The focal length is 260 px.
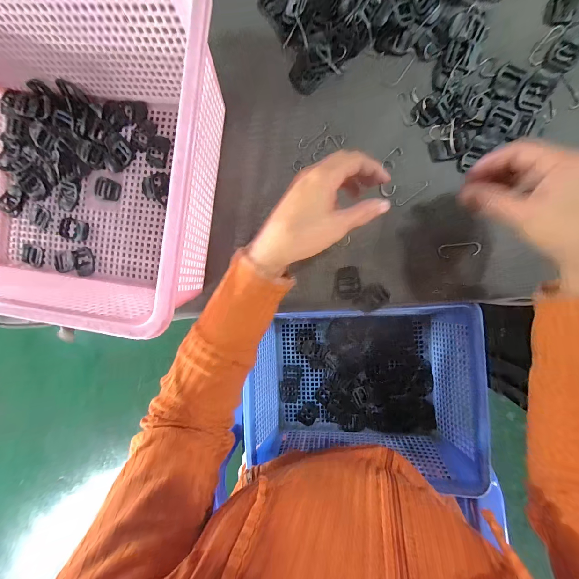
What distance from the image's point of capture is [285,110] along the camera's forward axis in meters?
0.327

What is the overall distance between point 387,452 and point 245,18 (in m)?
0.562

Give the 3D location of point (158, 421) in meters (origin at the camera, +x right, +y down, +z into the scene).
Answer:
(-0.124, 0.126, 0.250)

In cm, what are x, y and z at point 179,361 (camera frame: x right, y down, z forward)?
(-10.6, 7.0, 25.5)

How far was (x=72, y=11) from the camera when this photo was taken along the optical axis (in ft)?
0.857

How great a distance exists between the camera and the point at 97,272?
36.7cm

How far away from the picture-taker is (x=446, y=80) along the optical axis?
0.298 m

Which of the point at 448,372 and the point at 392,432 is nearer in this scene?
the point at 448,372

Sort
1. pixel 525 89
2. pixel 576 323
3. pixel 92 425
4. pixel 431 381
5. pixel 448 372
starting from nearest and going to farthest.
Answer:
1. pixel 576 323
2. pixel 525 89
3. pixel 448 372
4. pixel 431 381
5. pixel 92 425

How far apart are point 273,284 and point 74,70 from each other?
386 millimetres

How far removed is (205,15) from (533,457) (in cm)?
49.9

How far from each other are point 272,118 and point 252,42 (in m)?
0.103

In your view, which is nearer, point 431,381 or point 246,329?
point 246,329

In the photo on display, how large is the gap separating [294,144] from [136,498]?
375 mm

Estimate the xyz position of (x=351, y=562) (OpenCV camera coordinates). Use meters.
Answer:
(0.039, 0.171, 0.163)

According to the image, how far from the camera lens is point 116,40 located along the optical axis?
279 mm

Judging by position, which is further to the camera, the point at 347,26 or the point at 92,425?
the point at 92,425

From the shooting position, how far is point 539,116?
0.287 metres

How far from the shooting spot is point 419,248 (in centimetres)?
30.9

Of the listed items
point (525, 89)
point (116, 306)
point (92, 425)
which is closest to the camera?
point (116, 306)

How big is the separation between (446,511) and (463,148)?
352 millimetres

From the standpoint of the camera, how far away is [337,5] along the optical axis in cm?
30.9

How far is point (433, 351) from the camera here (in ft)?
1.351
